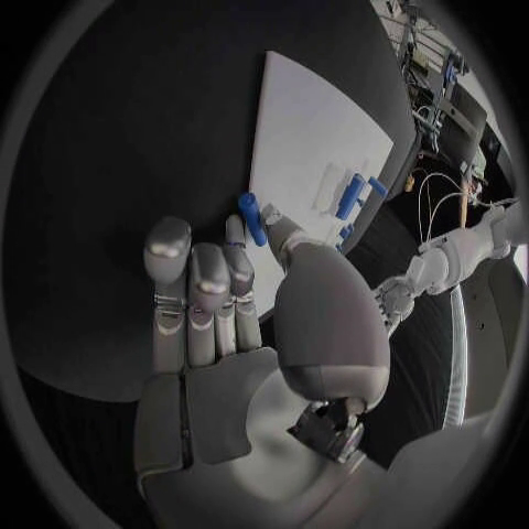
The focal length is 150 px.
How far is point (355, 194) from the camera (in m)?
0.179
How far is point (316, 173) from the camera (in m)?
0.157
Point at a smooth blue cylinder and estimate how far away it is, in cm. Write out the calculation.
Location: (248, 206)
Edge pixels: (244, 194), (261, 245)
Size in the image = √((261 − 244)² + (245 − 194)²) = 54 px
Real size ≈ 4.7 cm
Distance from the camera = focal length × real size ÷ size in the image = 150 × 4.7 ÷ 54 = 13.1 cm
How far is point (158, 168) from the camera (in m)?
0.074
